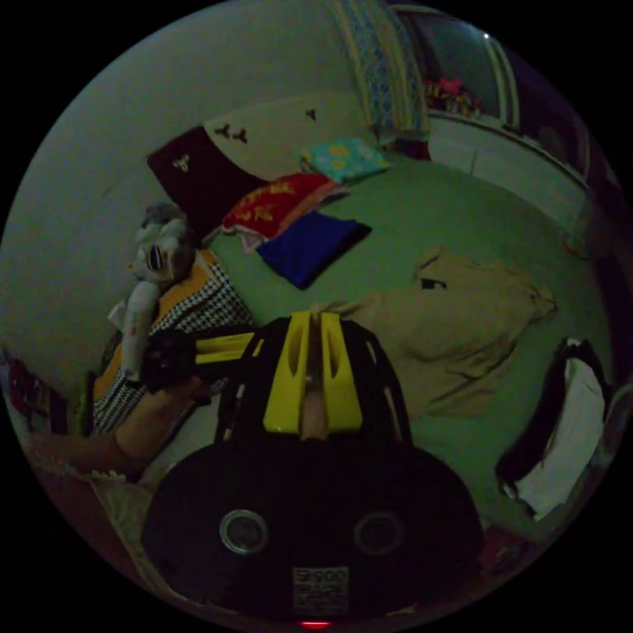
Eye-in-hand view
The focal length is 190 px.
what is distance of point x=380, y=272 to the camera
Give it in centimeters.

57 centimeters

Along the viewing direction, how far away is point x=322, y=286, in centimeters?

61 centimeters

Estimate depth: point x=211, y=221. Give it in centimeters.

91 centimeters

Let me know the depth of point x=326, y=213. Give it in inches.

33 inches

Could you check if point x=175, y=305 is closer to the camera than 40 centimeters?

nope

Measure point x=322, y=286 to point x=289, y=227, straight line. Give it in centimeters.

34 centimeters

